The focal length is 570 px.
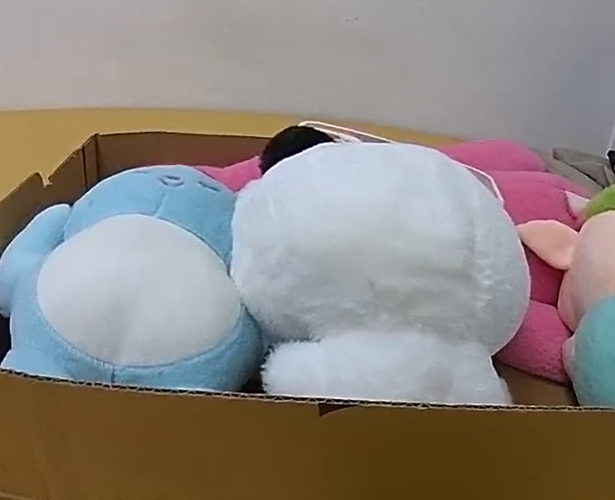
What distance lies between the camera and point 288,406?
0.658 feet

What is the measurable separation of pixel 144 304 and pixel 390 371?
11.2 cm

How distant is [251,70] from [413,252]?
0.814 m

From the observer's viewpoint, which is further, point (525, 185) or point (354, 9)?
point (354, 9)

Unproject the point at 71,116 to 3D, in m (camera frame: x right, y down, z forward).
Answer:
(-0.396, -0.242, 0.908)

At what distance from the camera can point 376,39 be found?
3.163 feet

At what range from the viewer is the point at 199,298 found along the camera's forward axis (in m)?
0.260

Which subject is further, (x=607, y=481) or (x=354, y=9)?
(x=354, y=9)

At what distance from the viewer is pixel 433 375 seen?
24.4 cm

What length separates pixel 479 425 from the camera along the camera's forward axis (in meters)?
0.217

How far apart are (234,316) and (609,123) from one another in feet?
3.468

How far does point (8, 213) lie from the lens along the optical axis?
318mm

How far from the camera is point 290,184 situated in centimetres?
26.6

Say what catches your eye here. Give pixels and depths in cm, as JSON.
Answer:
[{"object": "pink plush", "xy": [543, 332], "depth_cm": 35.7}, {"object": "blue plush", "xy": [129, 301], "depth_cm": 24.6}, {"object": "big white plush", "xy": [379, 268], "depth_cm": 24.3}, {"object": "shallow cardboard box", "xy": [324, 458], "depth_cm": 21.9}]

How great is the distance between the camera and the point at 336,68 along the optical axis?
3.236ft

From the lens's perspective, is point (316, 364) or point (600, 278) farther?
point (600, 278)

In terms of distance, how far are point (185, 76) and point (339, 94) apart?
0.899 feet

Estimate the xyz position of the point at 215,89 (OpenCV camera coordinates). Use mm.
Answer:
(-159, -290, 987)
